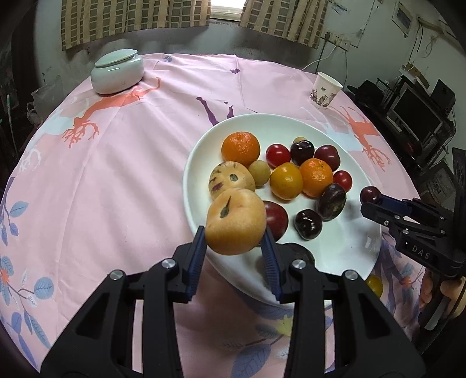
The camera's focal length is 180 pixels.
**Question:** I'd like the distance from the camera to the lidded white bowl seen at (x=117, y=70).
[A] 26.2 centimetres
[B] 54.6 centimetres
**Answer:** A

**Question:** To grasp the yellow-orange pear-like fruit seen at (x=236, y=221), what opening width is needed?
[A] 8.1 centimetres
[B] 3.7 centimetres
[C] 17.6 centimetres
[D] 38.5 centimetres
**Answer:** B

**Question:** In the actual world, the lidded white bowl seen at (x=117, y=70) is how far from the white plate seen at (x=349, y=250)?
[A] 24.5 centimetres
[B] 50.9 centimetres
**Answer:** B

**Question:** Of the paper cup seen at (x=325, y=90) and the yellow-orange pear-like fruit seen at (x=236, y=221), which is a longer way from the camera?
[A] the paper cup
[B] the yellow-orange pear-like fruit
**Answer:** A

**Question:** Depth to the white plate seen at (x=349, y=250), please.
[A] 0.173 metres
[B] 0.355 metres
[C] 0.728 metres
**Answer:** A

